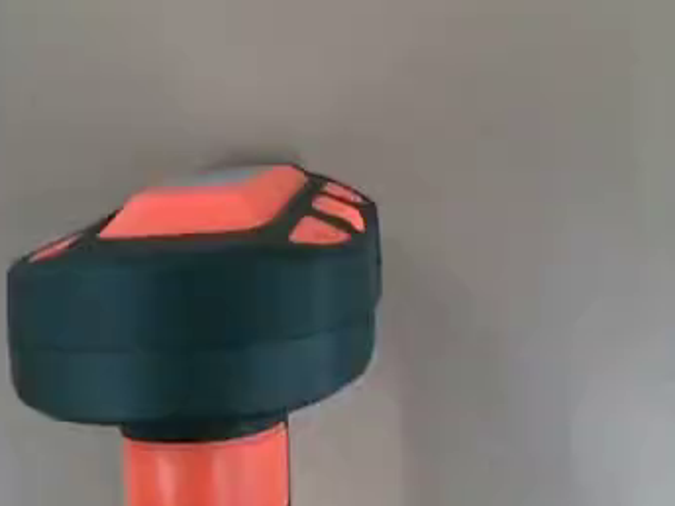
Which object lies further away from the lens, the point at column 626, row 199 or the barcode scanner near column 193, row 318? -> point at column 626, row 199
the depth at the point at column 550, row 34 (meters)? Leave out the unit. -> 0.225
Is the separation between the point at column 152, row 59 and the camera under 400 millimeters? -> Yes
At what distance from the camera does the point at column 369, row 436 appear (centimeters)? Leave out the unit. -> 22.6
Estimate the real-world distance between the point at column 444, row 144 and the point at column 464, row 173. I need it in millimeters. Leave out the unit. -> 10
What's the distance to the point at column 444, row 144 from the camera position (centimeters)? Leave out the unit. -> 22.5
